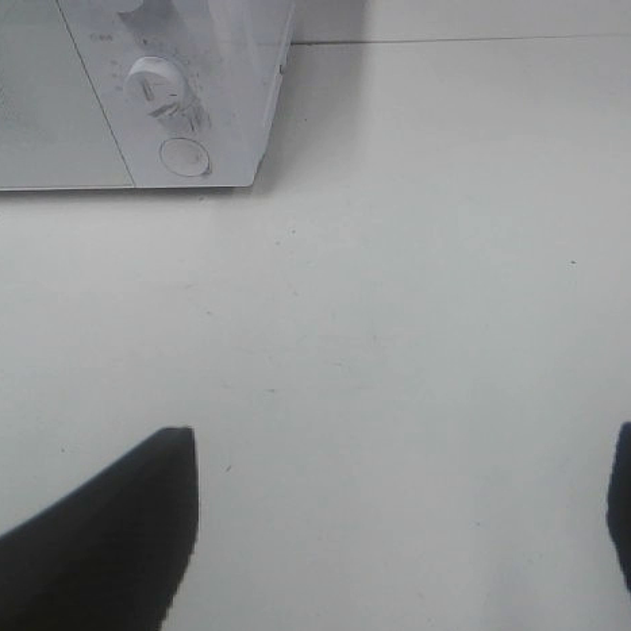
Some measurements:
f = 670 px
In image coordinates, the microwave at pixel <99, 93> lies on the following side of the gripper: left.
The sideways direction that takes the gripper away from the round button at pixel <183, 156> is right.
